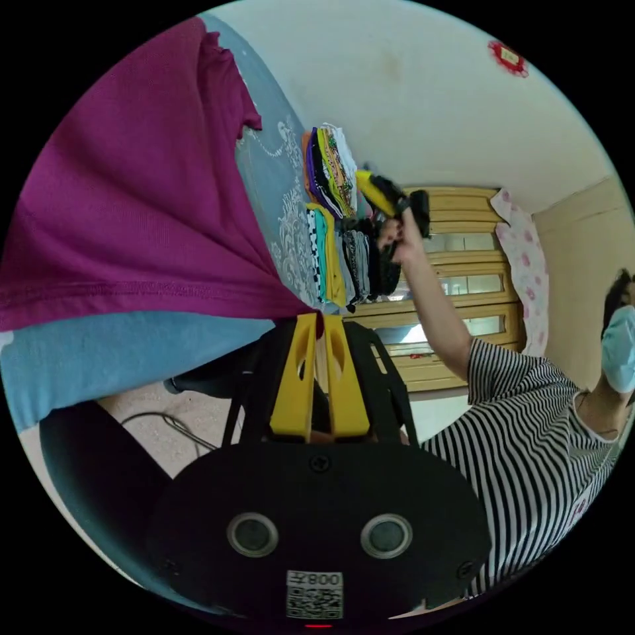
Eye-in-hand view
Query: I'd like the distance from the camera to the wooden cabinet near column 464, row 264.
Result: approximately 226.9 cm
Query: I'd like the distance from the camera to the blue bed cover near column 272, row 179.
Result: approximately 69.3 cm
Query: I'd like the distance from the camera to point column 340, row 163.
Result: approximately 103.6 cm
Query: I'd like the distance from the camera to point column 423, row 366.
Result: approximately 277.7 cm
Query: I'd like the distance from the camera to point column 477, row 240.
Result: approximately 208.9 cm
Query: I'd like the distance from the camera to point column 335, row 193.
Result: approximately 116.3 cm
